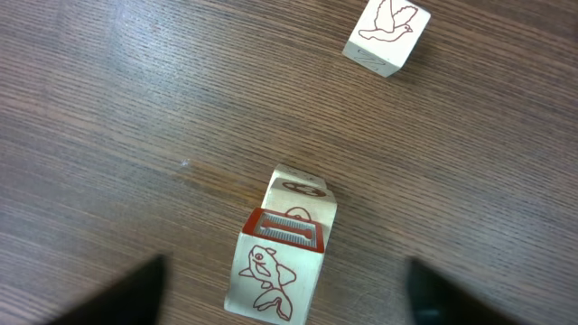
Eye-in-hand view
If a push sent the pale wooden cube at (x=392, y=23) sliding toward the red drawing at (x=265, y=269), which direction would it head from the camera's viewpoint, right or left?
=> Left.
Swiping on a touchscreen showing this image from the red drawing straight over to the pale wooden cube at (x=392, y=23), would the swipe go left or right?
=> Right.
